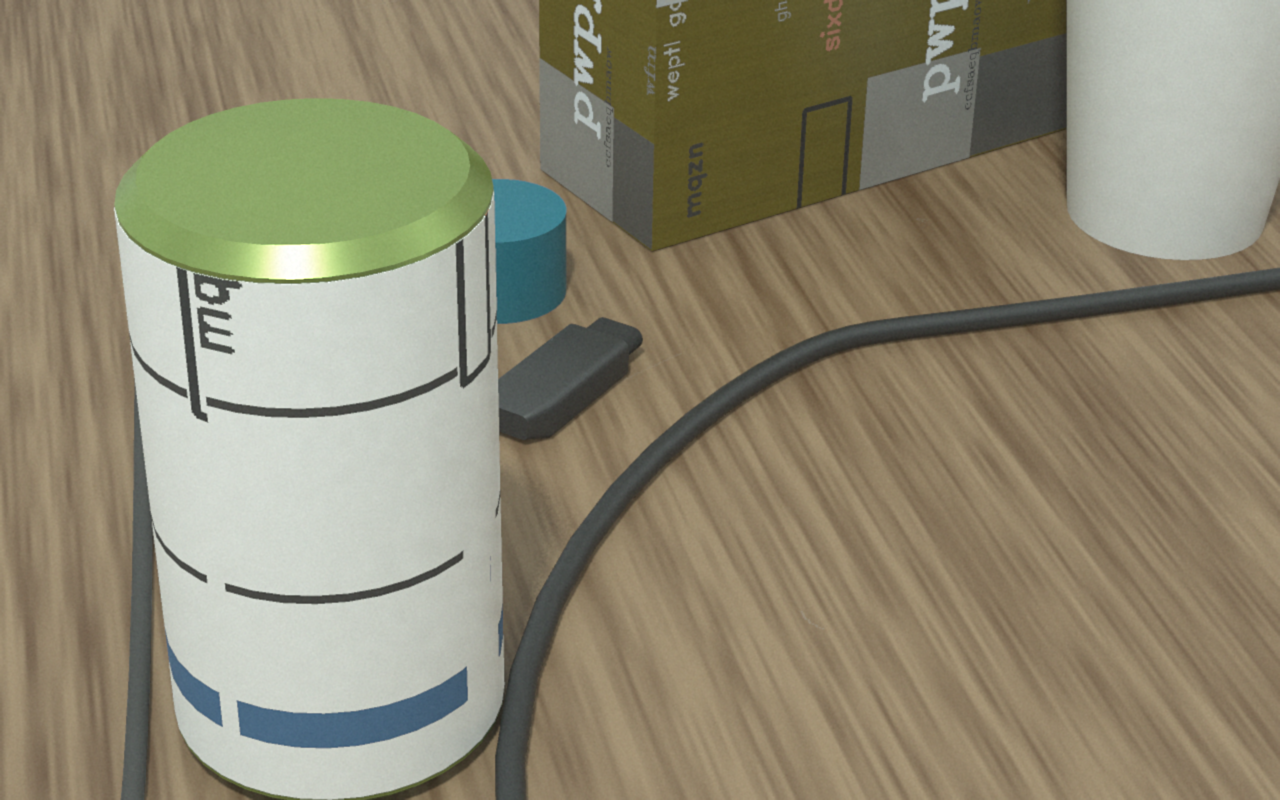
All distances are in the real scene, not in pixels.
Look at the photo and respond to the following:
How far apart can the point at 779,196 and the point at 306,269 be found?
0.957ft

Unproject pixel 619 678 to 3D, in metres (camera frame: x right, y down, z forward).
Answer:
(-0.004, 0.058, 0.471)

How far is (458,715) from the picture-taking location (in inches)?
17.15

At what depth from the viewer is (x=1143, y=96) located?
60.3 centimetres

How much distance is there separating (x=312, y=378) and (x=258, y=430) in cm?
1.5

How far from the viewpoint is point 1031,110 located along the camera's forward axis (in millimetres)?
687

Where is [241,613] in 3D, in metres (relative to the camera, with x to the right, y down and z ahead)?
(-0.072, 0.039, 0.410)

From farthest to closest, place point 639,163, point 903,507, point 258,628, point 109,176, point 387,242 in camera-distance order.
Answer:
point 109,176 → point 639,163 → point 903,507 → point 258,628 → point 387,242

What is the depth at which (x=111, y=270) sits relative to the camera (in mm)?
615

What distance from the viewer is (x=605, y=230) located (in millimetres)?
639

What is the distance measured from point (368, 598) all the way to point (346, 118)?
8.8cm

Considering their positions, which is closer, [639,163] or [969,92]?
[639,163]

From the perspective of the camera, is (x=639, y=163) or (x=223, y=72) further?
(x=223, y=72)

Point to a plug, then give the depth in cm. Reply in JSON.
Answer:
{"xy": [564, 377], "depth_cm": 55.1}

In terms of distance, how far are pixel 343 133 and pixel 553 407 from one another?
14.7 cm

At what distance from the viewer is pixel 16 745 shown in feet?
1.477

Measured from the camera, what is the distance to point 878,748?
1.487 ft

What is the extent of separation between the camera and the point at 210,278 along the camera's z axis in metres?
0.373
